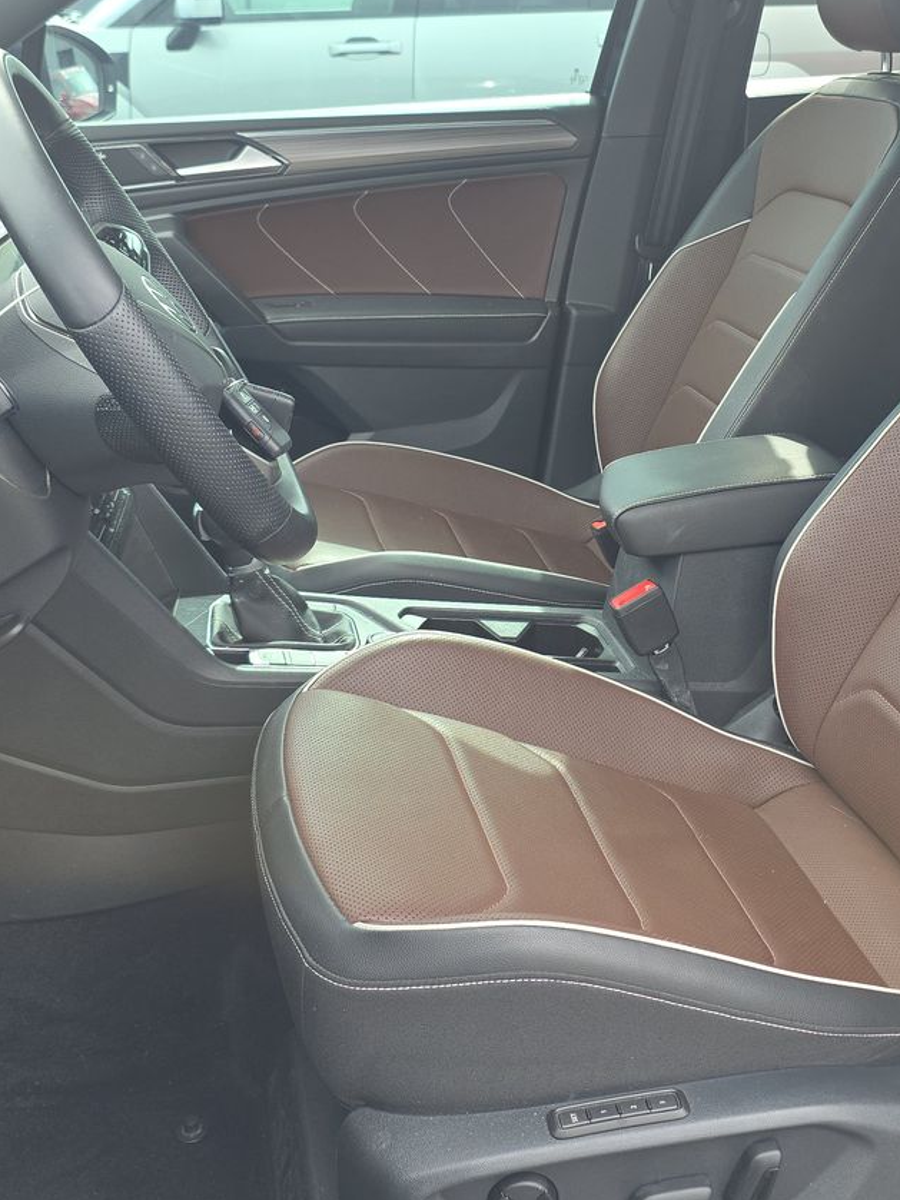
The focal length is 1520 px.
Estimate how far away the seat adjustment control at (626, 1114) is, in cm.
89.9
